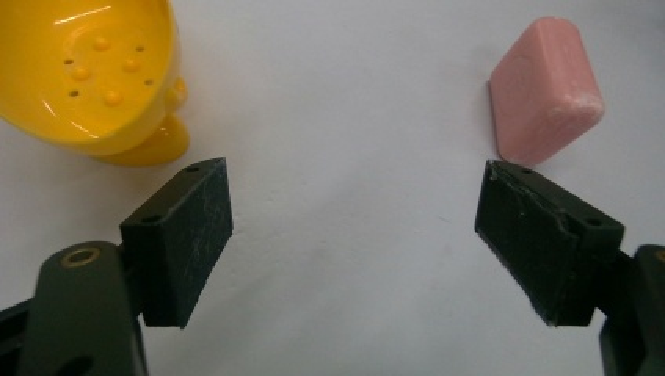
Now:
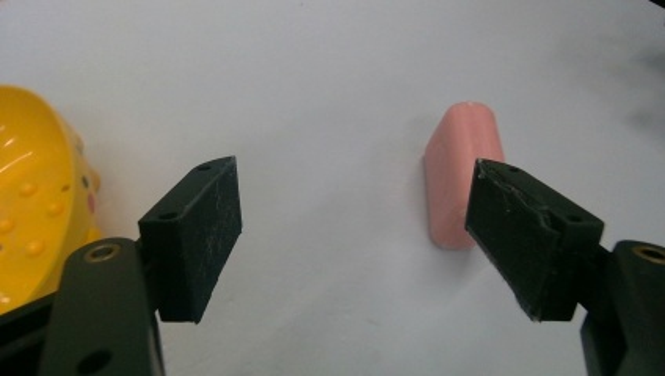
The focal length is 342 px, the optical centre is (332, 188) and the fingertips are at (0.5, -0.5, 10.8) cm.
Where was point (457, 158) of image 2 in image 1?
[538, 72]
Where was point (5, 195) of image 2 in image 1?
[79, 44]
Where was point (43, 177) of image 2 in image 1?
[117, 34]
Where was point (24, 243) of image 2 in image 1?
[101, 91]
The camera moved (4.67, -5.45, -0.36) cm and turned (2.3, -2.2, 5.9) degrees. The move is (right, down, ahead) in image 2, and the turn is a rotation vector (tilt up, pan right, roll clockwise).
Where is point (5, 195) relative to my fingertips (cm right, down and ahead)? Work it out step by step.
Same point in image 1: (79, 44)
Lens distortion: small
Corrected for the turn = (79, 44) rotated by (-2.3, 2.2, -5.9) degrees = (90, 88)
Disparity in y = 88 - 195 = -107 px
Pixels from centre = 88 - 188 = -100 px
Depth = (focal length * move down - pixels from centre * move ahead) / disparity = (342 * (-5.45) - (-100) * (-0.36)) / (-107) = (-1863.9 - 36) / (-107) = -1899.9 / (-107) = 17.8 cm
Right of the camera ~ -17.2 cm
Down from the camera ~ 0.4 cm
Offset = (right, down, depth) - fingertips = (-17.2, 0.4, 17.8) - (0.5, -0.5, 10.8) = (-17.7, 0.9, 7.0) cm
If I closed now, would that point be between the fingertips? no
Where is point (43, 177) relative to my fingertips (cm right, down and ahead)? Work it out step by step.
Same point in image 1: (117, 34)
Lens distortion: small
Corrected for the turn = (117, 34) rotated by (-2.3, 2.2, -5.9) degrees = (125, 75)
Disparity in y = 75 - 177 = -102 px
Pixels from centre = 75 - 188 = -113 px
Depth = (focal length * move down - pixels from centre * move ahead) / disparity = (342 * (-5.45) - (-113) * (-0.36)) / (-102) = (-1863.9 - 40.68) / (-102) = -1904.58 / (-102) = 18.7 cm
Right of the camera ~ -16.1 cm
Down from the camera ~ -0.6 cm
Offset = (right, down, depth) - fingertips = (-16.1, -0.6, 18.7) - (0.5, -0.5, 10.8) = (-16.6, -0.1, 7.9) cm
If I closed now, would that point be between the fingertips? no
